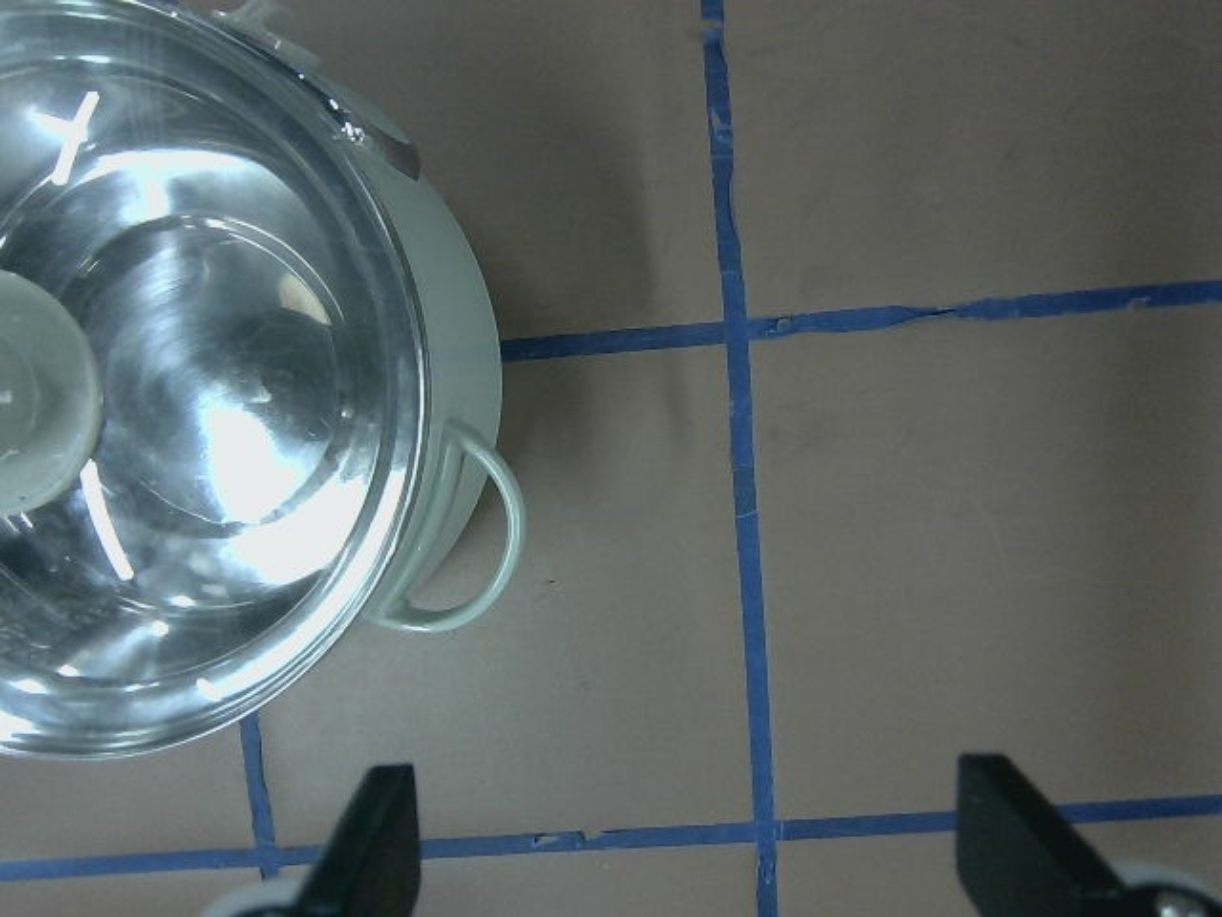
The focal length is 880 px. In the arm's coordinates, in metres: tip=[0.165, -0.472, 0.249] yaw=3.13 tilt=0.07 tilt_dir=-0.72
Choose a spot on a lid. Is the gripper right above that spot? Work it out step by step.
Lid: at (188, 209)
Going straight down, the gripper lands at: (671, 559)
Gap right in the image ≈ -0.186 m
Gap up in the image ≈ 0.151 m
Image right, in the arm's axes = (cos(yaw), sin(yaw)) = (cos(3.13), sin(3.13)) = (-1.000, 0.012)
Image up, in the arm's axes = (-sin(yaw), cos(yaw)) = (-0.012, -1.000)
Move = gap right × image right + gap up × image up = -0.186 × (-1.000, 0.012) + 0.151 × (-0.012, -1.000) = (0.184, -0.153) m
Target = tip + move = (0.165, -0.472) + (0.184, -0.153) = (0.349, -0.625) m
Distance to move = √(0.184² + (-0.153)²) = 0.239 m
Lined up (within 0.02 m)? 0.239 ≥ 0.02, so no
